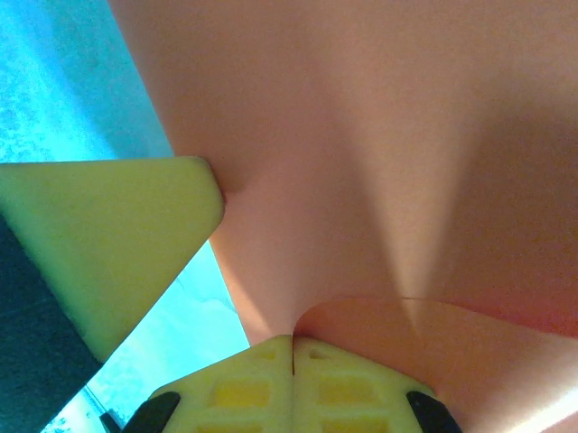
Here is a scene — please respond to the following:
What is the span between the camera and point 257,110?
0.237 ft

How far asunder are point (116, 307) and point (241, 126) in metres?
0.044

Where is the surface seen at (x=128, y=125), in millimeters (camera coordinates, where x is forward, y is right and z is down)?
(115, -52, -31)

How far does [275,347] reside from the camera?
0.082m

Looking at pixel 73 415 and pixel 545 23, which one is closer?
pixel 545 23

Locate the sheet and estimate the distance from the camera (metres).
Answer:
(361, 135), 0.058 metres

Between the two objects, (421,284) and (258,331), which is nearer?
(421,284)

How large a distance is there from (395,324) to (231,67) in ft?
0.200

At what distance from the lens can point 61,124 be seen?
161mm

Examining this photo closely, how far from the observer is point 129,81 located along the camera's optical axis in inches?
4.09

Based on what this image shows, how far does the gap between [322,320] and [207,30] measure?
68 mm

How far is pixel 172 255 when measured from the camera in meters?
0.068

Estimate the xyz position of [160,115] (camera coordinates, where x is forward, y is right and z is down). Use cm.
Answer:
(9.9, -3.6, -2.9)

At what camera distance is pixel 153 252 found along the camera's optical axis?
6.5 cm

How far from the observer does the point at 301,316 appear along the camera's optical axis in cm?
8.7

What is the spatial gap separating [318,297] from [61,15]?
0.414 ft

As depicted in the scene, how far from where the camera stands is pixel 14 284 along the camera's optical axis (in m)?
0.052

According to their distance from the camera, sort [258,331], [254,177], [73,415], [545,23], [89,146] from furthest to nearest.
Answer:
1. [73,415]
2. [89,146]
3. [258,331]
4. [254,177]
5. [545,23]
